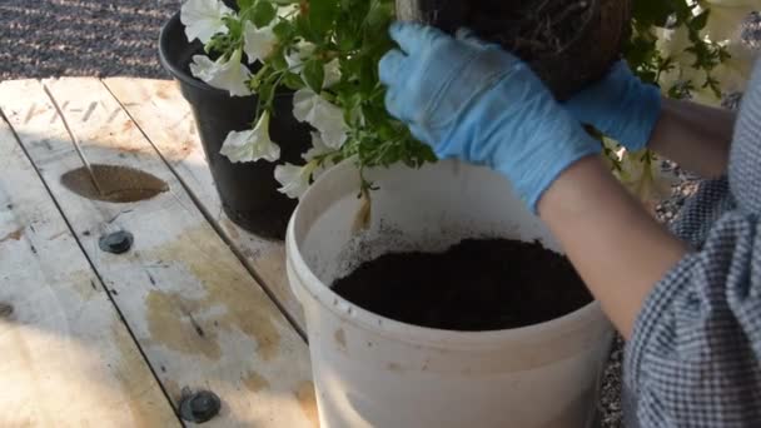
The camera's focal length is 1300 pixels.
depth of the black plastic pot near column 237, row 115
(Unit: inches)
59.7 inches
Report the depth difference of the surface at column 63, row 252 with respect to the bucket rim near column 411, row 329. (Unit: inches)
16.8 inches
Work out how far the blue latex glove near column 481, row 108 is from the camera's viewpoint. (Unit: inches)
43.7 inches
